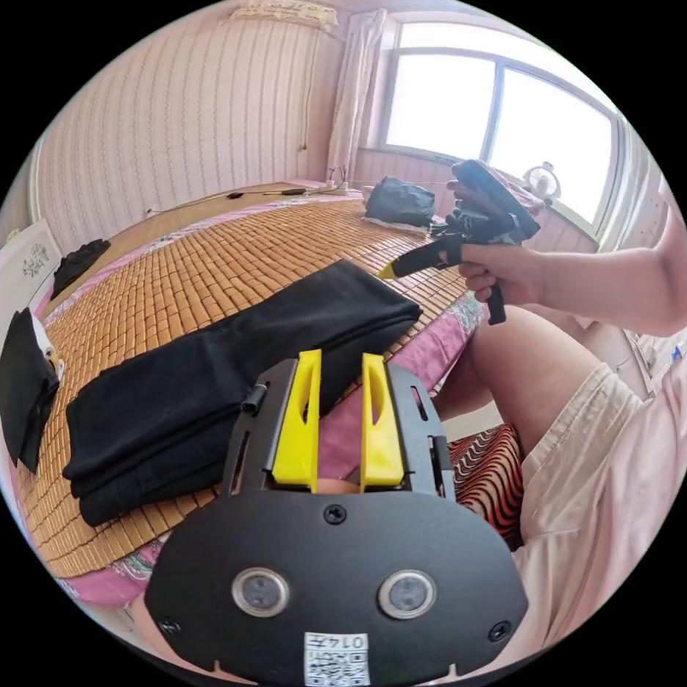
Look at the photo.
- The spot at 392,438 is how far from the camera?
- About 2.8 inches.
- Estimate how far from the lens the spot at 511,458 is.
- About 7.8 inches.
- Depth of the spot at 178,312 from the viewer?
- About 13.1 inches.
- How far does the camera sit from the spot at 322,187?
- About 46.5 inches.
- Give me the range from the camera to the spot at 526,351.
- About 10.7 inches.
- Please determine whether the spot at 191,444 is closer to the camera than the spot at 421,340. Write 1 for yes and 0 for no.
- 1
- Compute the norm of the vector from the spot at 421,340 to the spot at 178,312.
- About 18.2 inches.
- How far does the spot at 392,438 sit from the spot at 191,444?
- About 7.9 inches.
